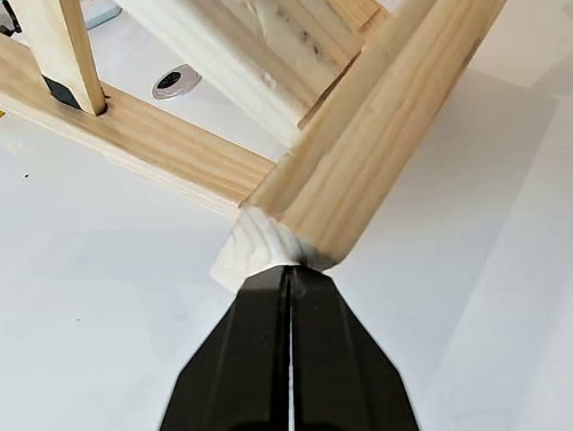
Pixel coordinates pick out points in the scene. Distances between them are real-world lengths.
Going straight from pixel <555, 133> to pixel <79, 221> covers 34.2 centimeters.
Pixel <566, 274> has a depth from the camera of 15.6 centimeters.
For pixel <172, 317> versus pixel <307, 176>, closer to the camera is pixel <307, 176>.
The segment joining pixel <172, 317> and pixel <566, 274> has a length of 20.5 centimeters.
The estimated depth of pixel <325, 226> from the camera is 9.6 centimeters.
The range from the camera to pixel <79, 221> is 29.1 centimeters.
